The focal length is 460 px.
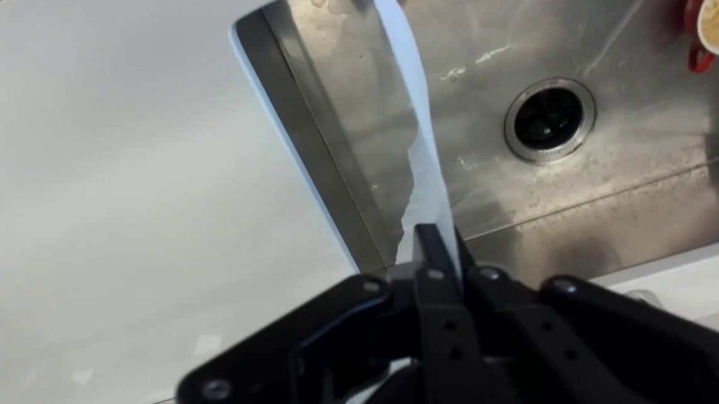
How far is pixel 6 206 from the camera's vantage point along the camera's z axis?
46.2 centimetres

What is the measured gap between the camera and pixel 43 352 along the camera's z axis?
1.891 ft

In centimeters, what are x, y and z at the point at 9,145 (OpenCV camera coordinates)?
(-32.9, -5.3, 42.7)

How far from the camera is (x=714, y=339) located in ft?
0.331

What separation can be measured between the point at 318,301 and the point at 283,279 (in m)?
0.422

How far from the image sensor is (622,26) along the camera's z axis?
1.793 feet

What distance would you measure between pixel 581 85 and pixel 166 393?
682mm

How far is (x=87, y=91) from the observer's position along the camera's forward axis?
40.2 centimetres

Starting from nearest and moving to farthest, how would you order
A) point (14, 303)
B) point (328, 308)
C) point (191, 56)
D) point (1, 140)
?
point (328, 308), point (191, 56), point (1, 140), point (14, 303)

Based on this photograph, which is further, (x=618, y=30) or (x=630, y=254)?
(x=630, y=254)

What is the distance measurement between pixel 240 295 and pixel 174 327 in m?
0.102

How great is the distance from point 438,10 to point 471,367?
523mm

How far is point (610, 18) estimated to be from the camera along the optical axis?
1.776 ft

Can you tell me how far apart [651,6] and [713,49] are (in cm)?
8.3

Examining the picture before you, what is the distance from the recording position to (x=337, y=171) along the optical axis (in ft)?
2.074

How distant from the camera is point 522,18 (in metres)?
0.541

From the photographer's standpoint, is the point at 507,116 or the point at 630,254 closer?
the point at 507,116

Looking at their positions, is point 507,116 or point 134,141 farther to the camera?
point 507,116

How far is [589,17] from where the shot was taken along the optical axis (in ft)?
1.773

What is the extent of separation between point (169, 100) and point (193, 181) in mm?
84

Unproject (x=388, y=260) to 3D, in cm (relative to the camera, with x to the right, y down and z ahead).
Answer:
(4.4, 9.1, 72.3)

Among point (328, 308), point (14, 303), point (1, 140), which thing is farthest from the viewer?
point (14, 303)

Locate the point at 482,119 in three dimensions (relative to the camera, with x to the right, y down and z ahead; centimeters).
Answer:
(16.1, -10.8, 60.7)
